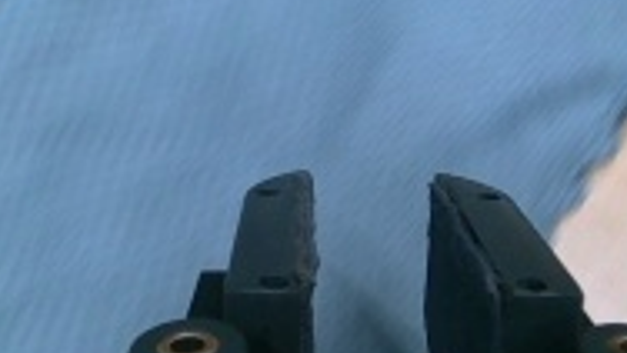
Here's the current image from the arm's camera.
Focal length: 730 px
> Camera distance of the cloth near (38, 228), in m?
0.132 m.
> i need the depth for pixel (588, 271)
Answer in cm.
12.8 cm.
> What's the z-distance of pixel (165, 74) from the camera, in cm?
15.1 cm.
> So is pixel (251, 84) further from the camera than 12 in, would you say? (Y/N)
N.
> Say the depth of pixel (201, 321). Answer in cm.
7.5 cm.
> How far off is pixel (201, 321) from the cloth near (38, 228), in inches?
2.7 in.
